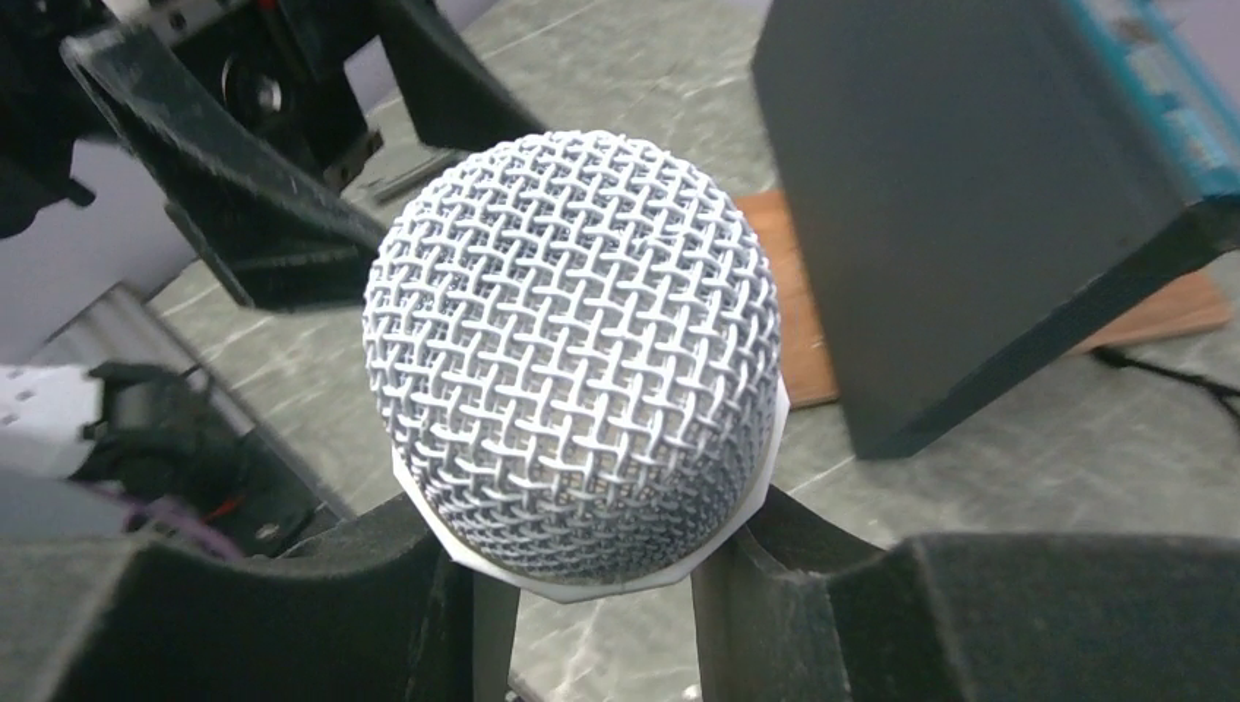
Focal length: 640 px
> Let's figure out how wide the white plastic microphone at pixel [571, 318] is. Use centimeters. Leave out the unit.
4.5
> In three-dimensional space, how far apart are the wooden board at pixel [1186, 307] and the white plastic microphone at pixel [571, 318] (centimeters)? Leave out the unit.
63.7
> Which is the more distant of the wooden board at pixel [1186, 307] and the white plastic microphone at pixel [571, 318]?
wooden board
